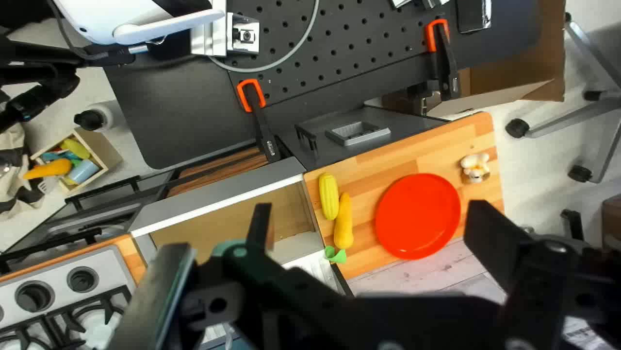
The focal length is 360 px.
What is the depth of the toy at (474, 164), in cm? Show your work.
Actual size: about 5.6 cm
Edge pixels: (473, 154), (478, 182)
Size in the image = sqrt((478 - 473)^2 + (182 - 154)^2) = 28 px
Distance from the camera = focal length * actual size / size in the image = 360 * 5.6 / 28 = 72.0 cm
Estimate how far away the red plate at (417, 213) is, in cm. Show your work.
Actual size: about 17.6 cm
Edge pixels: (417, 174), (417, 258)
Size in the image = 258 - 174 = 84 px
Distance from the camera = focal length * actual size / size in the image = 360 * 17.6 / 84 = 75.4 cm
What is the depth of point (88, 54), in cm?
38.8
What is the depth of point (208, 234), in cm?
75.1
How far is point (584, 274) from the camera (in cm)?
11.1
